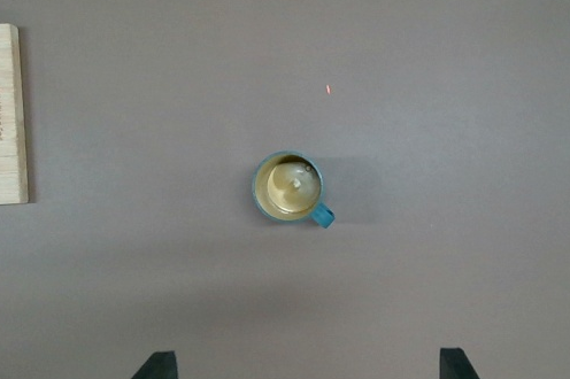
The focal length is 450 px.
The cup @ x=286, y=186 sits 17.6in from the gripper's fingertips.
